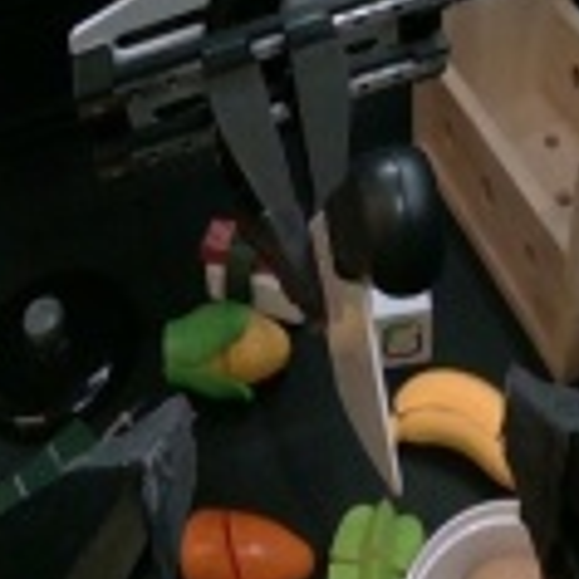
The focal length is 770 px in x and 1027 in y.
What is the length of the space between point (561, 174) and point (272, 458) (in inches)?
10.69

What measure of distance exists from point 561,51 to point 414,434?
0.265m

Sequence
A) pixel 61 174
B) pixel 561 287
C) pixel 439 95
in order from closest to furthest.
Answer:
pixel 561 287 → pixel 439 95 → pixel 61 174

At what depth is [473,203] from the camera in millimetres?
548

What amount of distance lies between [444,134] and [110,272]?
10.59 inches

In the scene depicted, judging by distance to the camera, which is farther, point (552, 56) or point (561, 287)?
point (552, 56)

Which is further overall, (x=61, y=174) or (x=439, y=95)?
(x=61, y=174)

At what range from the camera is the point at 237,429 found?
1.659ft

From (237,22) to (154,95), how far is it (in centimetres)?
3.9

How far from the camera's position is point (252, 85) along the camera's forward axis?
29.9 cm

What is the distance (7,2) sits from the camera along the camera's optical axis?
805 mm

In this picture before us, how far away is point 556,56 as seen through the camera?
58.8 centimetres

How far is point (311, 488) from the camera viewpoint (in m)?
0.473

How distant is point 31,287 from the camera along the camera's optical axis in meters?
0.588

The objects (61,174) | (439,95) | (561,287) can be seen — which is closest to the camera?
(561,287)

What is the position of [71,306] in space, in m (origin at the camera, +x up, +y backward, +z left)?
(-0.010, -0.568, 0.159)

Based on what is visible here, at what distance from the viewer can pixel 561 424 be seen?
4.65 inches

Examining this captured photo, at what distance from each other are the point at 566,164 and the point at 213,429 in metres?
0.302

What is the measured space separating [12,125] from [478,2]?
42.2 cm

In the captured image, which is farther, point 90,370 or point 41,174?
point 41,174

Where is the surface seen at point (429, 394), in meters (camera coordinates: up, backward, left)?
(-0.048, -0.465, -0.085)

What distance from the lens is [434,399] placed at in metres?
0.463

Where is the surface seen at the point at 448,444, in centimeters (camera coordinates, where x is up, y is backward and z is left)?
(-7.0, -46.1, -9.6)
